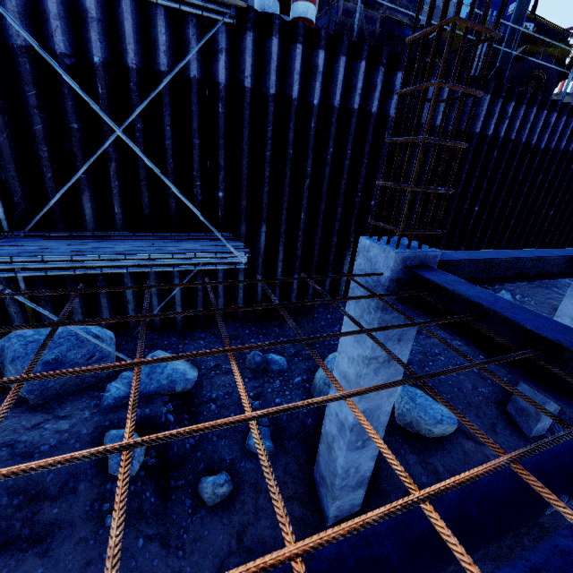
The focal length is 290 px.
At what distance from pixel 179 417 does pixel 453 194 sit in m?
9.25

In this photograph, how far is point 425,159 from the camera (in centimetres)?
771

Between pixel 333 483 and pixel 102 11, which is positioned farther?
pixel 102 11

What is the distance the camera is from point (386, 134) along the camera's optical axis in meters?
7.00

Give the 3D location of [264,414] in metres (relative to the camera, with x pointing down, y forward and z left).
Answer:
(0.52, 1.16, 0.09)

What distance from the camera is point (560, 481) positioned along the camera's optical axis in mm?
3852

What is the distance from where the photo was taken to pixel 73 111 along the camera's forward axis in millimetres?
4832

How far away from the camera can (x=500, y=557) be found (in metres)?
4.30

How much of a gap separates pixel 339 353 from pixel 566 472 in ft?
11.7

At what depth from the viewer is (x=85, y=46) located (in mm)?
4645

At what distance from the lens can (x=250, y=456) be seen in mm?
4949

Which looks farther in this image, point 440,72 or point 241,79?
point 241,79

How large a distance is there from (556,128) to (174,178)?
11.6m

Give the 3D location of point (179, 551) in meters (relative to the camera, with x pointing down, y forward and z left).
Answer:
(3.79, 4.09, 1.53)

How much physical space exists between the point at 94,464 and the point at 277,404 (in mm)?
2932

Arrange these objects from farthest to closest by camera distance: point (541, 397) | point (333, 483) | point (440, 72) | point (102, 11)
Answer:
point (541, 397)
point (102, 11)
point (333, 483)
point (440, 72)

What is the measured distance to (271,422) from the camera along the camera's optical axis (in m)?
5.33

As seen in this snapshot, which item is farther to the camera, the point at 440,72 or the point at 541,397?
the point at 541,397

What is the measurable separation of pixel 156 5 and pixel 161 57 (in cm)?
69

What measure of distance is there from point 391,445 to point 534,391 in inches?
139

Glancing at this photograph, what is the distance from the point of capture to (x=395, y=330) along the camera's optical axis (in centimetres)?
323

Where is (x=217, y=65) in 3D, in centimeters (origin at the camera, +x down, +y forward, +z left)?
(-408, 530, 128)

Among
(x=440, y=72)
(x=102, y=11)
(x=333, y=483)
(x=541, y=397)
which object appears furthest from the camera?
(x=541, y=397)
